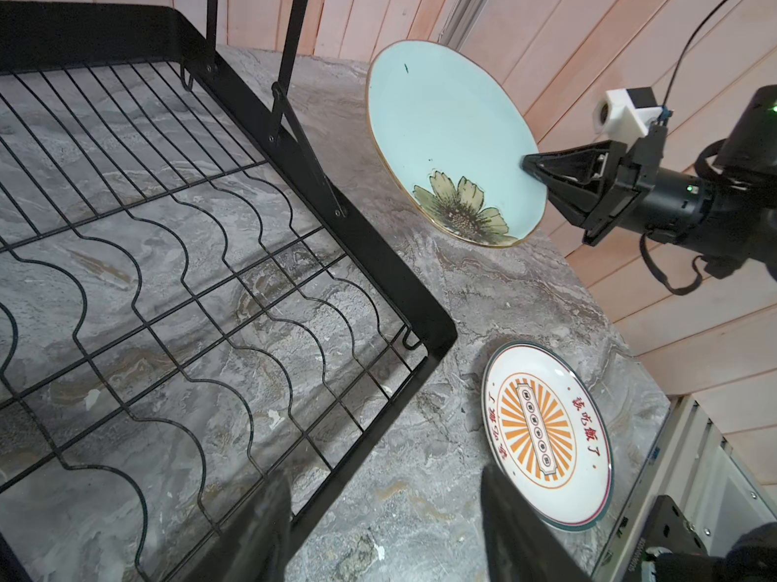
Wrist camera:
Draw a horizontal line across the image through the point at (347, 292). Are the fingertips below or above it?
below
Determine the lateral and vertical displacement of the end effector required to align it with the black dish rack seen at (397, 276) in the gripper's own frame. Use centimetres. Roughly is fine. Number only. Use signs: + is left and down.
-2, 4
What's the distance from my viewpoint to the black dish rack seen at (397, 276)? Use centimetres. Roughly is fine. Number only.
31
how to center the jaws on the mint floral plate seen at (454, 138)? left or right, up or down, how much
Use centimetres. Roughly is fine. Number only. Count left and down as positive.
-7, -7
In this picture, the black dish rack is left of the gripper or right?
right
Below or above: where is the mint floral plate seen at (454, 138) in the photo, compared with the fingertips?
above
